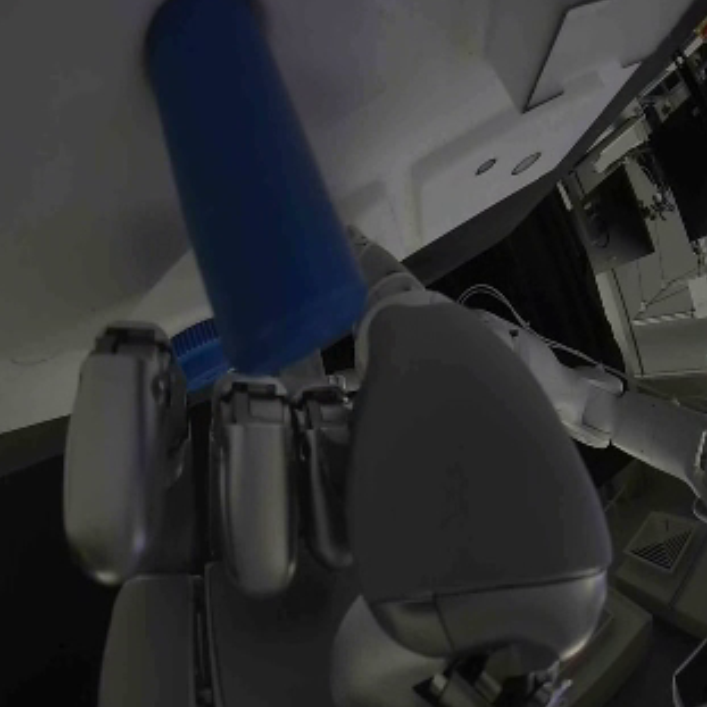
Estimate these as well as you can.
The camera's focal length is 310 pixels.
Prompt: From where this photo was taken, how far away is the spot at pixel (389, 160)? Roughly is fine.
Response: 11 cm.

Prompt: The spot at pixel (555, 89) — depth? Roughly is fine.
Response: 7 cm.

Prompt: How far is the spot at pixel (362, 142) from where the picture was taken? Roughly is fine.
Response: 9 cm.

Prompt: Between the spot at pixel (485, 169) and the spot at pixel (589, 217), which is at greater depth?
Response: The spot at pixel (589, 217).

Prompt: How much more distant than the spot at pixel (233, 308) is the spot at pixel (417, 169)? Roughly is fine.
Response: 10 cm.

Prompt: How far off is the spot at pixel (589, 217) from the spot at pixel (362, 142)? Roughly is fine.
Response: 169 cm.

